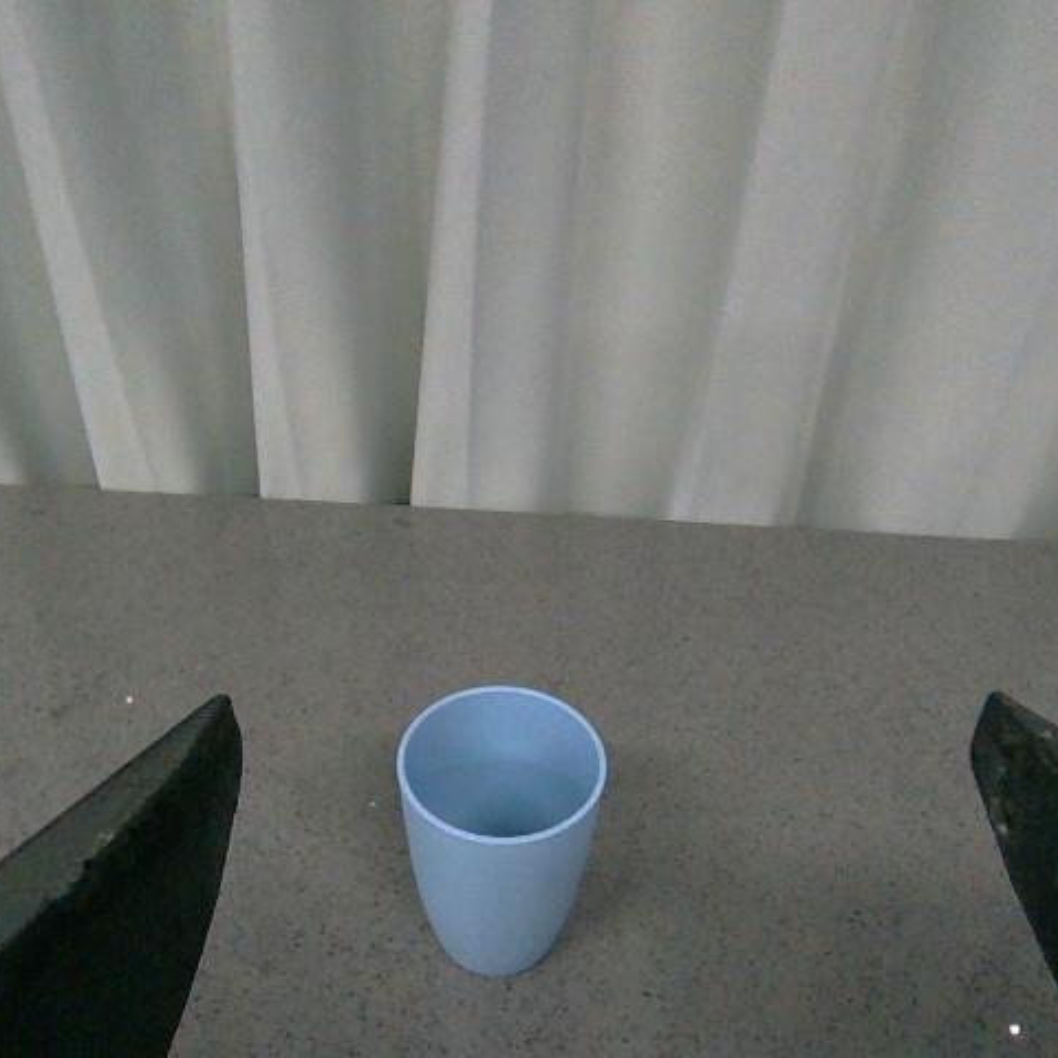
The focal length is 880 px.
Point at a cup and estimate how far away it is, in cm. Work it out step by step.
Position in the image: (503, 770)
Opposite edges: (489, 688), (532, 965)
Size in the image = sqrt((532 - 489)**2 + (965 - 688)**2) = 280 px
True size ~ 11.5 cm
Depth = focal length * true size / size in the image = 880 * 11.5 / 280 = 36.1 cm
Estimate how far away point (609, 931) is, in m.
0.387
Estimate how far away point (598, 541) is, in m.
0.684
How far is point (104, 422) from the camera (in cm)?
68.7
